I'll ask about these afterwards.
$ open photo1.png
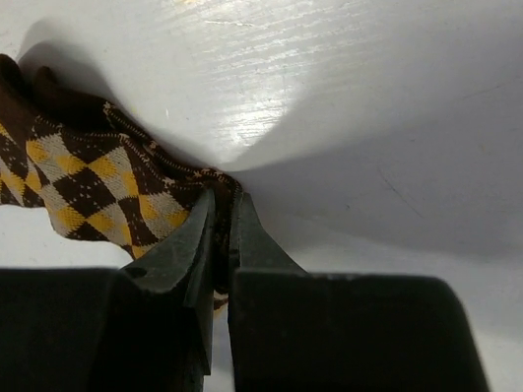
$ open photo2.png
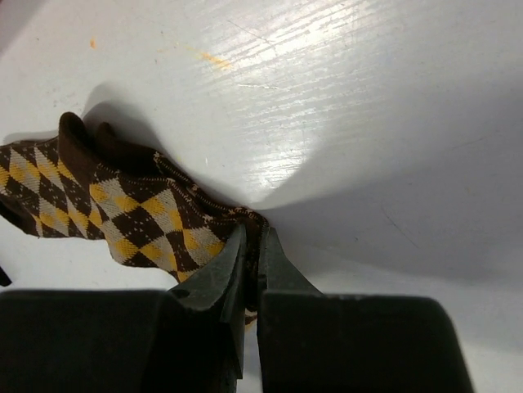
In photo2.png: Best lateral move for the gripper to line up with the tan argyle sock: left.
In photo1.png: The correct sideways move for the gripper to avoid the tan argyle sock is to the right.
